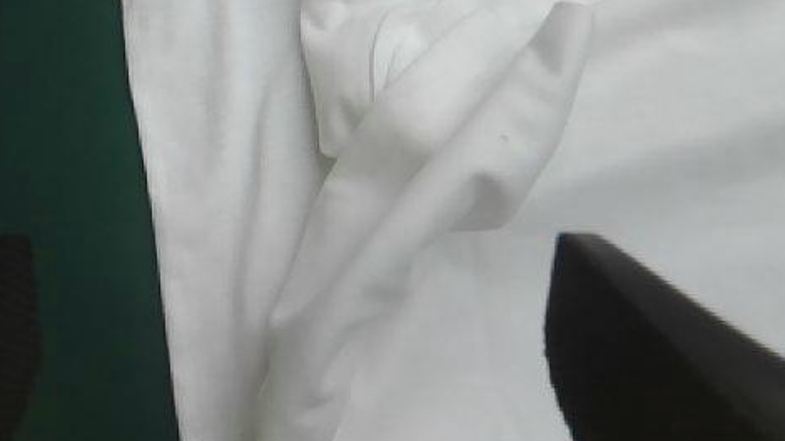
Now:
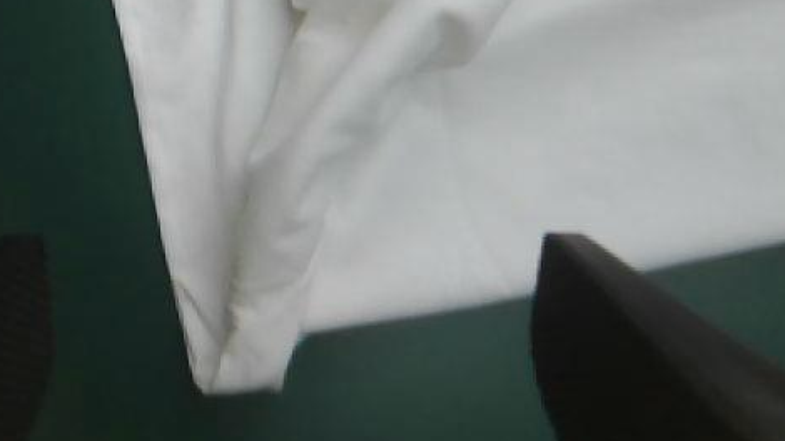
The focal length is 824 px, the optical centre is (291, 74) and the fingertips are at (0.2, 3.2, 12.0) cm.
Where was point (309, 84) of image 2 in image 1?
[337, 238]
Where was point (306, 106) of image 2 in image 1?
[334, 264]
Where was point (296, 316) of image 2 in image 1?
out of view
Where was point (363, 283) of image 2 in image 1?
out of view
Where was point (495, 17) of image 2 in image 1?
[531, 179]
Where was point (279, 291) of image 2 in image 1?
out of view
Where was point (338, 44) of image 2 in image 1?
[368, 197]
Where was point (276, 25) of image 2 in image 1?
[303, 171]
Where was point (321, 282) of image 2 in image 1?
out of view
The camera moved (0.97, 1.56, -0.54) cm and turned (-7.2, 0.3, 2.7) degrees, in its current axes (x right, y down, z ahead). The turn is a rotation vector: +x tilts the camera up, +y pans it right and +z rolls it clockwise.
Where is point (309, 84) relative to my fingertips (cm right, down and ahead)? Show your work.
In image 1: (337, 238)
Lens distortion: small
With the camera's turn undone = (337, 238) rotated by (7.2, -0.3, -2.7) degrees = (337, 130)
Parallax in y = 130 - 84 = 46 px
Pixels from centre = 130 - 74 = 56 px
Depth = (focal length × move down - pixels from centre × move ahead) / parallax = (824 × 1.56 - 56 × (-0.54)) / 46 = (1285.44 - (-30.24)) / 46 = 1315.68 / 46 = 28.6 cm
Right of the camera = (x - centre x) × depth / focal length = (309 - 291) × 28.6 / 824 = 0.6 cm
Down from the camera = (y - centre y) × depth / focal length = (84 - 74) × 28.6 / 824 = 0.3 cm
From the fingertips = (right, down, depth) - fingertips = (0.6, 0.3, 28.6) - (0.2, 3.2, 12.0) = (0.4, -2.9, 16.6) cm
Is that point where the fingertips would close? no
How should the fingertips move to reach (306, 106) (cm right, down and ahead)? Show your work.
In image 1: (334, 264)
Lens distortion: small
With the camera's turn undone = (334, 264) rotated by (7.2, -0.3, -2.7) degrees = (335, 155)
Parallax in y = 155 - 106 = 49 px
Pixels from centre = 155 - 74 = 81 px
Depth = (focal length × move down - pixels from centre × move ahead) / parallax = (824 × 1.56 - 81 × (-0.54)) / 49 = (1285.44 - (-43.74)) / 49 = 1329.18 / 49 = 27.1 cm
Right of the camera = (x - centre x) × depth / focal length = (306 - 291) × 27.1 / 824 = 0.5 cm
Down from the camera = (y - centre y) × depth / focal length = (106 - 74) × 27.1 / 824 = 1.1 cm
From the fingertips = (right, down, depth) - fingertips = (0.5, 1.1, 27.1) - (0.2, 3.2, 12.0) = (0.3, -2.1, 15.1) cm
Is that point where the fingertips would close? no
